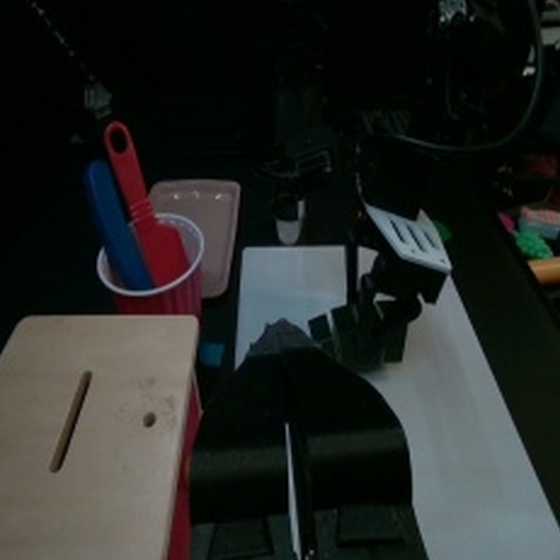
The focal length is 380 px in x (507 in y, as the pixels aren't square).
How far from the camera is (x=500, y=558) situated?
0.914 ft

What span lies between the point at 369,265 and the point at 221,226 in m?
0.210

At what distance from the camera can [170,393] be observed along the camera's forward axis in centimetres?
24.7

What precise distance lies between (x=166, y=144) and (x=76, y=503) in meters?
0.577

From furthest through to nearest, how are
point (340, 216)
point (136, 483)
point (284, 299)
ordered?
1. point (340, 216)
2. point (284, 299)
3. point (136, 483)

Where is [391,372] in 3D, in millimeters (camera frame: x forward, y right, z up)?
(381, 113, -70)

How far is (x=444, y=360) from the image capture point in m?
0.391

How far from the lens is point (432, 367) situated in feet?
1.264

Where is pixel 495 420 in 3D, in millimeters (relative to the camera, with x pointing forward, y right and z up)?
(349, 200, -98)

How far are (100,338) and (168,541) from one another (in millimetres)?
132

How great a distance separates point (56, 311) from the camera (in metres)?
0.436

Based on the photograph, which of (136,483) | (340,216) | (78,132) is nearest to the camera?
(136,483)

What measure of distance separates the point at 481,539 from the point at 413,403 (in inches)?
3.88

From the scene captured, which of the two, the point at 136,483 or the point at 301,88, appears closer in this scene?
the point at 136,483

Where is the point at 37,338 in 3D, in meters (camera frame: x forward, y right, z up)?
(0.275, -0.184, -0.033)

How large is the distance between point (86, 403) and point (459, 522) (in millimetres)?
286

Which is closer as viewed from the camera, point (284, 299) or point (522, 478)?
point (522, 478)

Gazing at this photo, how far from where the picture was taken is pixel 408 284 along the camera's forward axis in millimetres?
318

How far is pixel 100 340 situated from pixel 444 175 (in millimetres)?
559

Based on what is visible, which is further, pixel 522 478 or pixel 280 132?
pixel 280 132

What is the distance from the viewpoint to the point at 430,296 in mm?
323

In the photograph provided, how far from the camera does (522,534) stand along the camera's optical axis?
28.9cm

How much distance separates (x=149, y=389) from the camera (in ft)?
0.816
